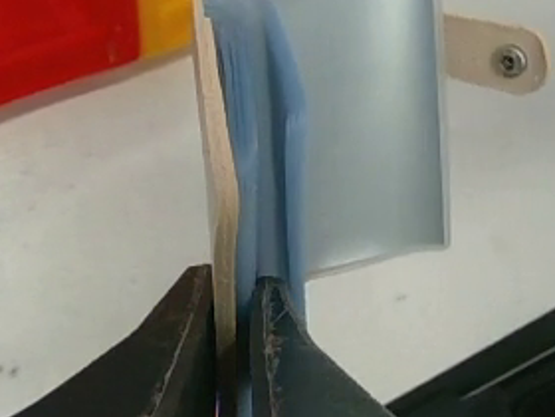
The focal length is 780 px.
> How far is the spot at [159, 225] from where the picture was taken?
Approx. 442 millimeters
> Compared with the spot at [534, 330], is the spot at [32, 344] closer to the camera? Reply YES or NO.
YES
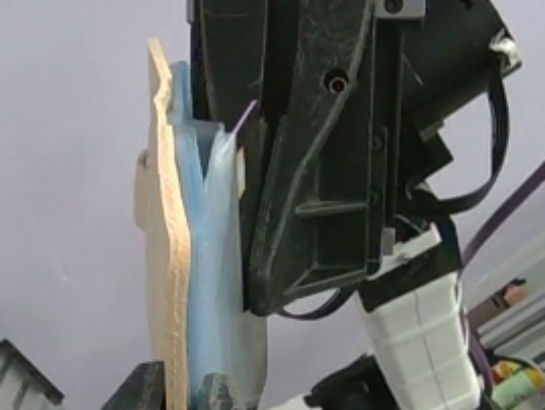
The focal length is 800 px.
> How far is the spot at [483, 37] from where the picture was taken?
Approx. 335 millimeters
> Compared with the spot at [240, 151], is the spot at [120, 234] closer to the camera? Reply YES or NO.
NO
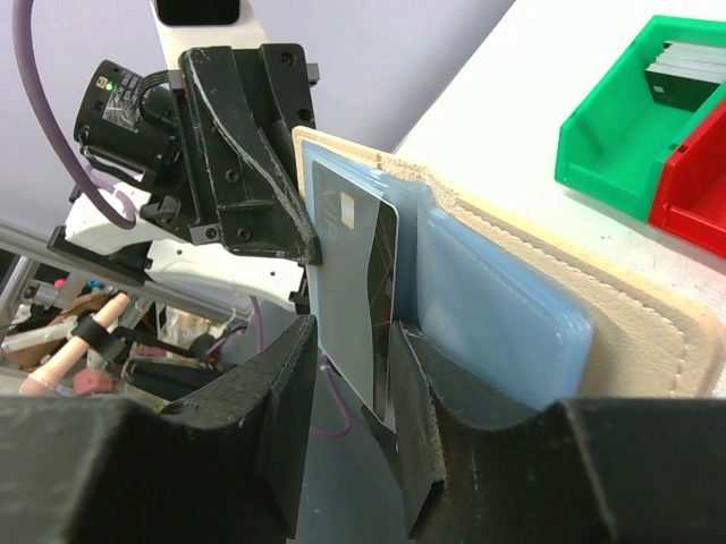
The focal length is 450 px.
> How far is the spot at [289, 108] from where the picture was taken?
Approx. 218 millimeters
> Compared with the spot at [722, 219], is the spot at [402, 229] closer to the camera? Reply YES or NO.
YES
